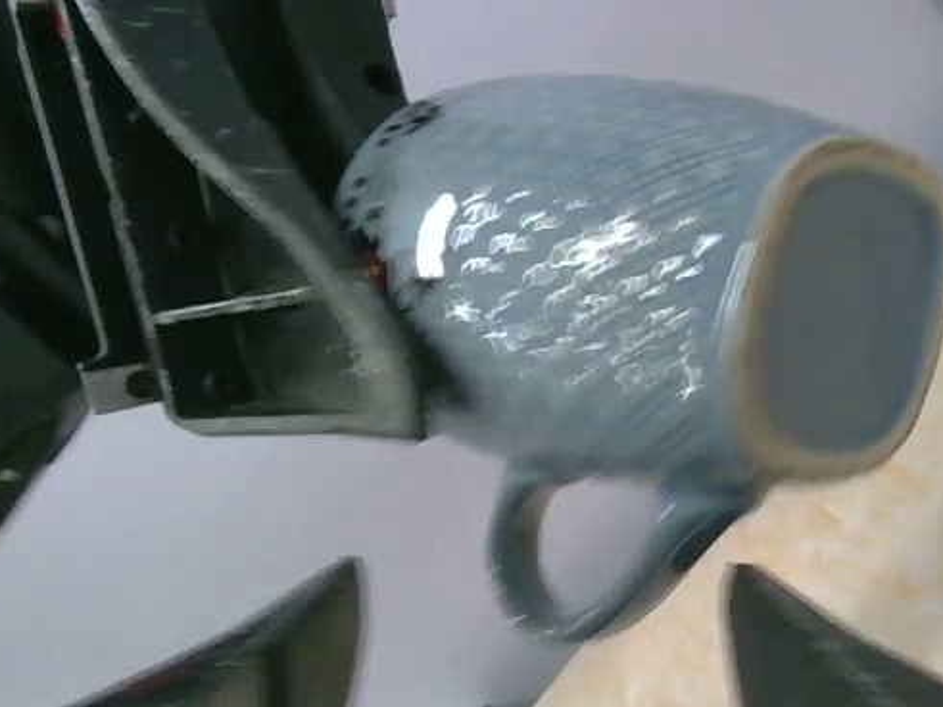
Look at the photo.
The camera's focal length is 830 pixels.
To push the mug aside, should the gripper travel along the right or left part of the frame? Right.
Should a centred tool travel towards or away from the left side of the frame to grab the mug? Away from.
